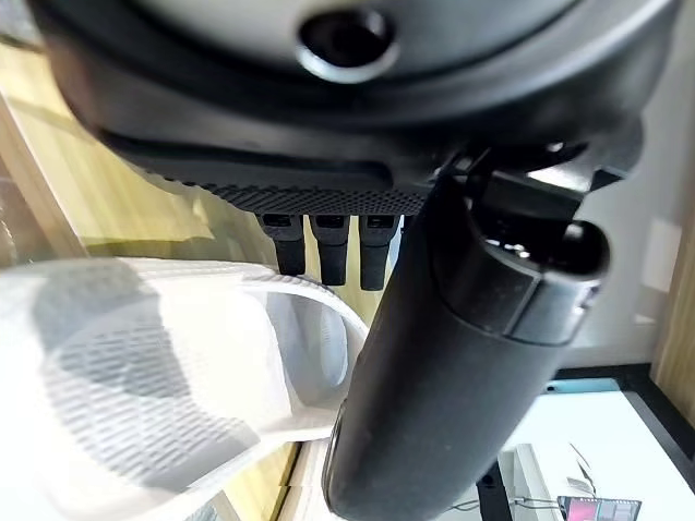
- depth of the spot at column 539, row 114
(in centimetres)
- Depth: 4.9 centimeters.
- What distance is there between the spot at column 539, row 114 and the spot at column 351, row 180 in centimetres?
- Roughly 3.3 centimeters in a straight line.
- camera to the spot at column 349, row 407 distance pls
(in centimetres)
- I'd say 8.1 centimeters.
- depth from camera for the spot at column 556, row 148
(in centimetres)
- Maybe 5.4 centimeters.
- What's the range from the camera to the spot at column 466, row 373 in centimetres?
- About 5.9 centimeters from the camera.
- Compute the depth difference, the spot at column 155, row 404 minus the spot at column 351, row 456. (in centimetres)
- Looks like 6.0 centimeters.
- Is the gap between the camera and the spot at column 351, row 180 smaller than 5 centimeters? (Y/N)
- N
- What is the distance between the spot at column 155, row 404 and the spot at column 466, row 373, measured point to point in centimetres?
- Just about 13.8 centimeters.
